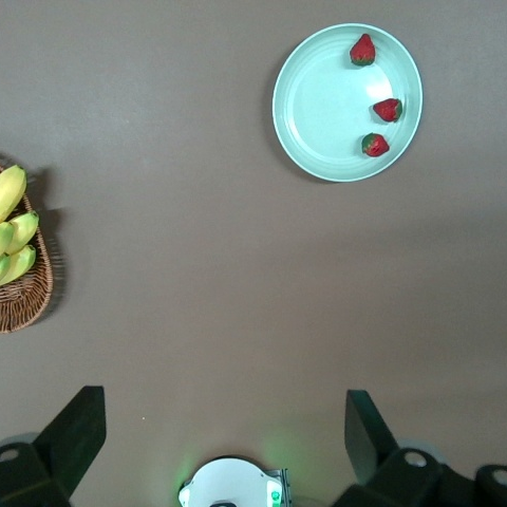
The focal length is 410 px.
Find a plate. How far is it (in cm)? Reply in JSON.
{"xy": [324, 97], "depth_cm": 55.6}
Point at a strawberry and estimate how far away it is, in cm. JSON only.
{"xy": [361, 53], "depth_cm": 51.9}
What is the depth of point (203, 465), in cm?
74.0
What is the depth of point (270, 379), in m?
0.689
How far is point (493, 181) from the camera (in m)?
0.592
